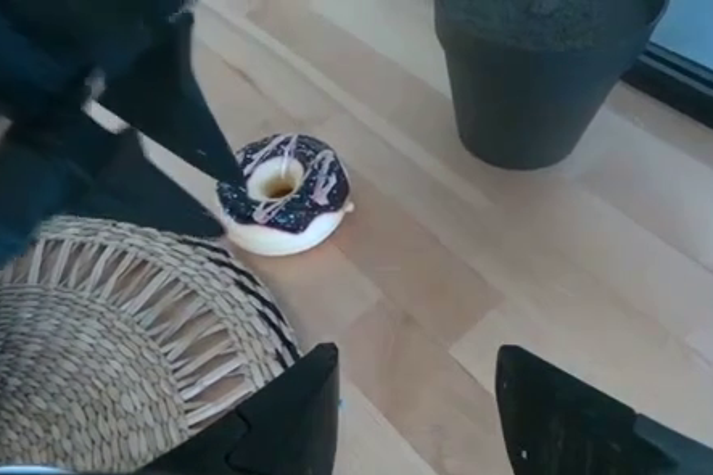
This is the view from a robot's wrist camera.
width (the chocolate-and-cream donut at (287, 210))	0.073 meters
